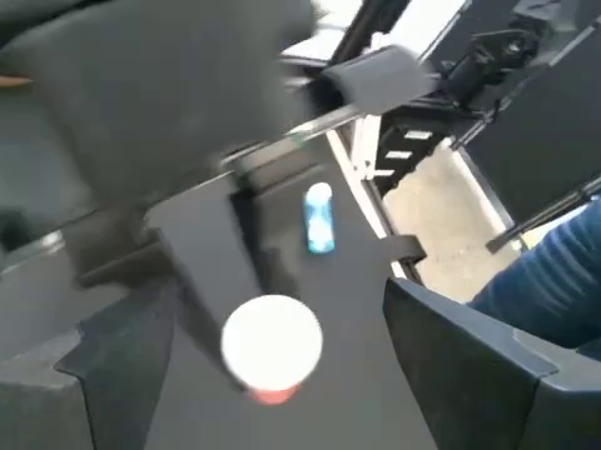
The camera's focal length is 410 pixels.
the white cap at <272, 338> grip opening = 0.029m.
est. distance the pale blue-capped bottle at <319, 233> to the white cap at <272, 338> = 0.265m.
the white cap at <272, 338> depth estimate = 0.118m.
